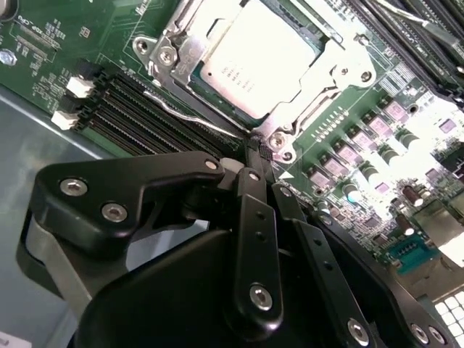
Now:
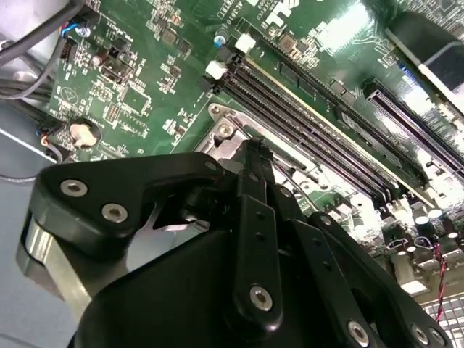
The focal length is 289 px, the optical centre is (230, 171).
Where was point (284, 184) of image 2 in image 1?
[312, 66]
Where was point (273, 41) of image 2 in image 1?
out of view
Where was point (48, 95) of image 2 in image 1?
out of view
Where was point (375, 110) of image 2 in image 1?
out of view
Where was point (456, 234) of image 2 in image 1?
out of view
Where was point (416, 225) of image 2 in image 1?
out of view
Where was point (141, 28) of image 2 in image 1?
out of view
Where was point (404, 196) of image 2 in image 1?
out of view
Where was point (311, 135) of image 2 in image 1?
out of view
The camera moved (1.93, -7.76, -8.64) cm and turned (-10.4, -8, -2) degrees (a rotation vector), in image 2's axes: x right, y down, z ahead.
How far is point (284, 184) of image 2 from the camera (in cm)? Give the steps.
Match in image 1: (312, 66)
Lens distortion: small
With the camera's turn undone = (312, 66) rotated by (10.4, 8, 2) degrees = (373, -2)
Parallax in y = -2 − 184 = -186 px
Pixels from centre = -2 − 171 = -173 px
Depth = (focal length × move down − pixels from centre × move ahead) / parallax = (289 × (-7.76) − (-173) × (-8.64)) / (-186) = (-2242.64 − 1494.72) / (-186) = -3737.36 / (-186) = 20.1 cm
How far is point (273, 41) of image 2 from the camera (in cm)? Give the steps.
Match in image 1: out of view, so can't triangulate
Depth by eye ≈ 14.9 cm
